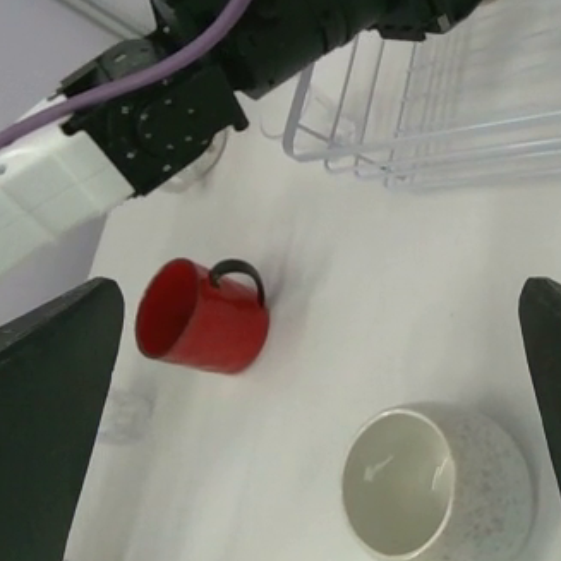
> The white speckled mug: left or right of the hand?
right
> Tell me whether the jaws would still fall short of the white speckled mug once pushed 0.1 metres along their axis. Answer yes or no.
no
